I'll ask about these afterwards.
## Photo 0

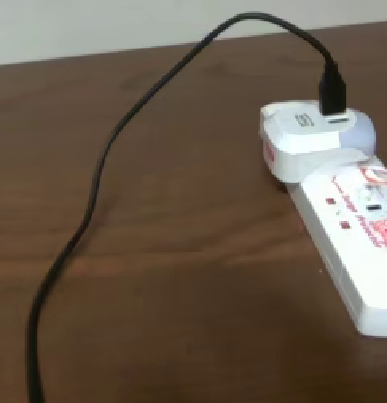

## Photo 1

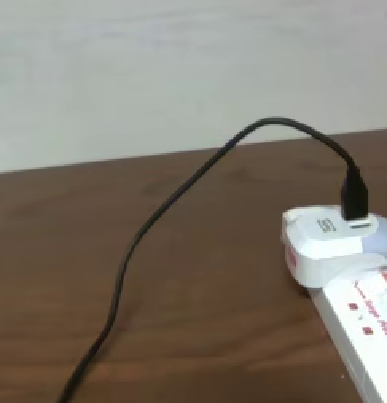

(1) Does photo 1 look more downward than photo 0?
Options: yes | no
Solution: no
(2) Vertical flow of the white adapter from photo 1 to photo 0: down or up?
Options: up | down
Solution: up
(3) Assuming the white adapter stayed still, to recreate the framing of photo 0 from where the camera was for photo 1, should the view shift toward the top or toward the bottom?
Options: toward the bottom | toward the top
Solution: toward the bottom
